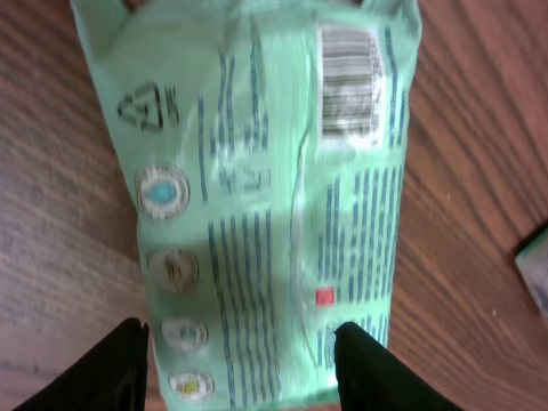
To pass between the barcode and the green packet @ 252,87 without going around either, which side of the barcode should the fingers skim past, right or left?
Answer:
left
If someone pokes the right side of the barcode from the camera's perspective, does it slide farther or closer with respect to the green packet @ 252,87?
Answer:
closer
